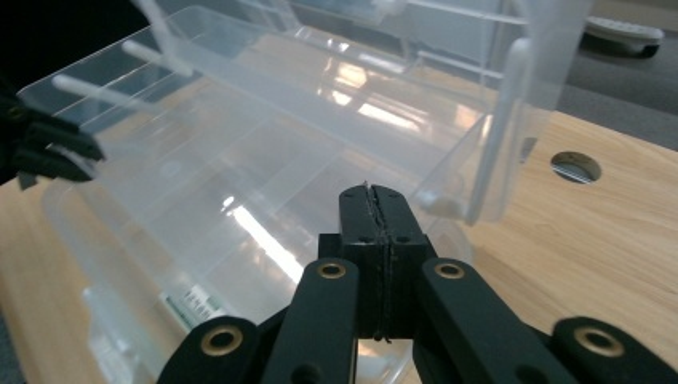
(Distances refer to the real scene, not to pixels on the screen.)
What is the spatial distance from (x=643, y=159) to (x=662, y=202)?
2.42 inches

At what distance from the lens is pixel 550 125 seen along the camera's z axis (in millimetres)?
429

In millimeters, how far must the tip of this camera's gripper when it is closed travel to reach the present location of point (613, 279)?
303

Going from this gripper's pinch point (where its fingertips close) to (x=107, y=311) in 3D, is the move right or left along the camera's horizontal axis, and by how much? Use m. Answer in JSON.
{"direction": "left", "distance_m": 0.158}

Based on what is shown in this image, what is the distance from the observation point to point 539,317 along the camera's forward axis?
0.935 feet

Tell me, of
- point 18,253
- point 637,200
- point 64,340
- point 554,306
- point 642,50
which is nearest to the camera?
point 554,306

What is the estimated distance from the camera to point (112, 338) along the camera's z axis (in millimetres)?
211

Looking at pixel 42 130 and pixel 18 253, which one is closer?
pixel 42 130

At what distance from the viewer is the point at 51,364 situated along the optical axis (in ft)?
0.982

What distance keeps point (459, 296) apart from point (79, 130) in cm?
24.4

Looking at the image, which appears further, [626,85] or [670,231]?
[626,85]

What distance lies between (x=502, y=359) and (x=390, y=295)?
0.035m

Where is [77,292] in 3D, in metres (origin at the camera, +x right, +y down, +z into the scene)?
(-0.259, 0.098, 0.342)

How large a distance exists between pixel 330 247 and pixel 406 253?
22mm

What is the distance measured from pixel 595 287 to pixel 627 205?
108 mm

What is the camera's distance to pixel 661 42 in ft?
4.994

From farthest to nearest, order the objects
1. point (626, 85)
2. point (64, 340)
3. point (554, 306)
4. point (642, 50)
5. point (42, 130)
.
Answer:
point (642, 50) → point (626, 85) → point (64, 340) → point (554, 306) → point (42, 130)

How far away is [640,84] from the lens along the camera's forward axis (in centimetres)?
137.2

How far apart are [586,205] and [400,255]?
359 millimetres

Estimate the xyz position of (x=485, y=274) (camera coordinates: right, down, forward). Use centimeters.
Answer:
(13.4, 7.4, 31.4)

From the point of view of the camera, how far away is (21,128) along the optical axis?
0.191 metres

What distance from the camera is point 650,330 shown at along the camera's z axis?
0.270 meters

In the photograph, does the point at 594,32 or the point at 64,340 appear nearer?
the point at 64,340

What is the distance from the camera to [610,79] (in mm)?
1411

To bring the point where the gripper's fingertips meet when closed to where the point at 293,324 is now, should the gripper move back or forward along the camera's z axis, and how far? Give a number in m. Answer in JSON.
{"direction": "back", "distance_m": 0.055}

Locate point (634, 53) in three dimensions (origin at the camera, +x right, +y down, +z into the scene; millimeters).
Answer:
(1292, -607, 1501)

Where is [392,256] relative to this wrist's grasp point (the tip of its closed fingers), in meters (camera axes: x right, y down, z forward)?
(0.004, 0.007, -0.032)
